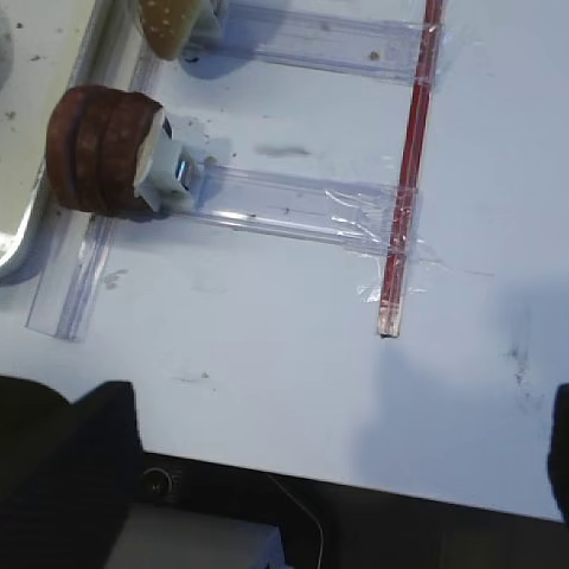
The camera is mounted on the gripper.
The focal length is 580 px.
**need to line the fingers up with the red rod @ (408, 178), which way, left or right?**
right

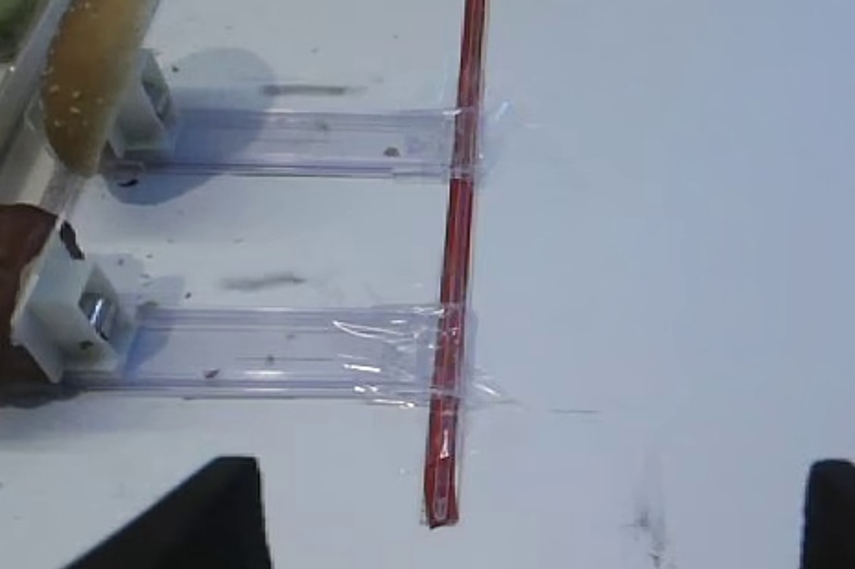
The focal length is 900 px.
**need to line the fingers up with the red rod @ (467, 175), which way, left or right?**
left

